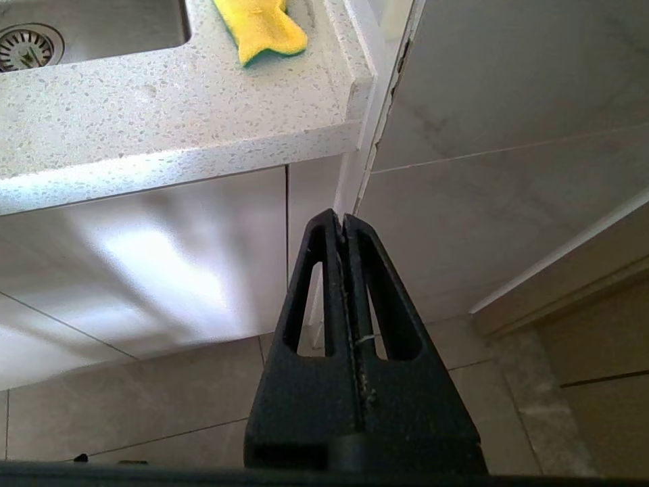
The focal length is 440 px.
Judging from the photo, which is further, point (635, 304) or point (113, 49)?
point (635, 304)

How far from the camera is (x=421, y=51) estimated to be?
0.244m

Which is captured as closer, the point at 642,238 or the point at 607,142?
the point at 607,142

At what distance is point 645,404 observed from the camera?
99.0cm

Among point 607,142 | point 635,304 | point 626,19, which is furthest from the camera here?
point 635,304

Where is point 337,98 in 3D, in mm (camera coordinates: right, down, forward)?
(9, -103, 312)

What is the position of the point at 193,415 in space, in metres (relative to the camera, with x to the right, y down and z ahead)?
(-0.345, 0.449, 1.119)

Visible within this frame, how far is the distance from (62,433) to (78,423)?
0.047 metres

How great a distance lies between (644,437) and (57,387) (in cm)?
143.2

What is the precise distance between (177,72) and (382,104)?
0.158m

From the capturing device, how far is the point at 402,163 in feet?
1.173

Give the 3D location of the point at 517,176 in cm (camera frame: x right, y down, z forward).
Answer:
(19.0, -6.7, 44.3)

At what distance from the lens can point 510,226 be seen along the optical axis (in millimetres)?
587

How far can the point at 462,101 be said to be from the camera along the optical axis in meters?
0.299

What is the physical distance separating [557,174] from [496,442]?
948 millimetres

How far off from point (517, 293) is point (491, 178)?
604 mm

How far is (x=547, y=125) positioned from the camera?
361mm

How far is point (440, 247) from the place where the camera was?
1.961ft

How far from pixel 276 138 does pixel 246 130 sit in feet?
0.072

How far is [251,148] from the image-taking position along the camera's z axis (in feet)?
1.013

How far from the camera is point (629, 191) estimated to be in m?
0.570

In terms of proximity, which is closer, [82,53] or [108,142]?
[108,142]

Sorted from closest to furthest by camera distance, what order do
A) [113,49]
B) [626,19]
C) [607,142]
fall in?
1. [626,19]
2. [607,142]
3. [113,49]
